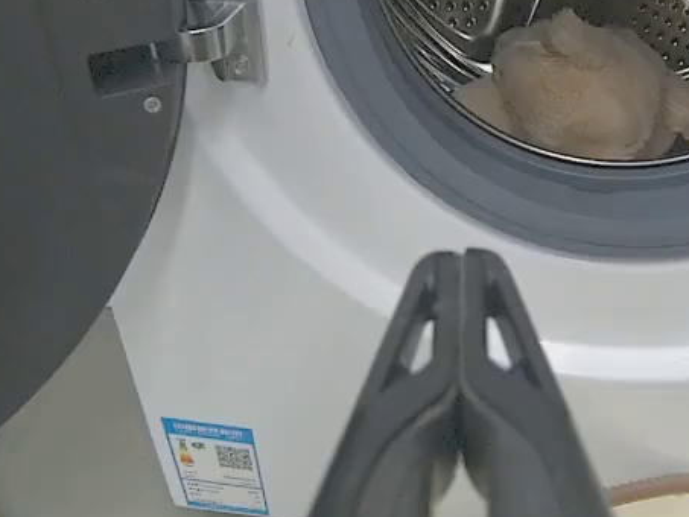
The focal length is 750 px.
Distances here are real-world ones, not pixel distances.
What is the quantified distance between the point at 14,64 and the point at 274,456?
0.351m

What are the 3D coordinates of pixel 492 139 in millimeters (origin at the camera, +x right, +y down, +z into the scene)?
(94, -78, 475)

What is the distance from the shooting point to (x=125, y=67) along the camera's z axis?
1.152ft

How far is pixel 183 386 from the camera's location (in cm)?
54.8

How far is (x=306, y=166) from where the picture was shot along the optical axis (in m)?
0.432

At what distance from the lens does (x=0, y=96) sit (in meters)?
0.322

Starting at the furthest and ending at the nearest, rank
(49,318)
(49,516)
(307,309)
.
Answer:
(49,516)
(307,309)
(49,318)

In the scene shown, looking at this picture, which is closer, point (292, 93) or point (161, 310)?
point (292, 93)

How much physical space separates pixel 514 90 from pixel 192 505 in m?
0.428

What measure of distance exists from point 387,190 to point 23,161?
0.182 meters

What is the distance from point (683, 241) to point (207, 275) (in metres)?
0.285

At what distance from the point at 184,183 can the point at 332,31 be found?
0.406ft

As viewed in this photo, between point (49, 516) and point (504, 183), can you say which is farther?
point (49, 516)

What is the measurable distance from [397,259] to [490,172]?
0.078 meters

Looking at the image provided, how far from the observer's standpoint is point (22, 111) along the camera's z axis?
12.95 inches

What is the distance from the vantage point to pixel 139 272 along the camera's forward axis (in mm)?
487

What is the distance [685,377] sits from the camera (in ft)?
1.411

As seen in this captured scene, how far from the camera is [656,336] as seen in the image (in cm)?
43.8

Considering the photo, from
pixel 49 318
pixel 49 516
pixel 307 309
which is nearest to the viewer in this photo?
pixel 49 318

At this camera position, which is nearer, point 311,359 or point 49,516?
point 311,359

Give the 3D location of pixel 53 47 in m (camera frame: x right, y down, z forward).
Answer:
(-0.117, -0.086, 0.321)

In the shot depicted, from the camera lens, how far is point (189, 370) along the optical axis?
53.4 cm

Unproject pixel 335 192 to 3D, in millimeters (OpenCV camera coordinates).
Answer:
(-6, -38, 438)
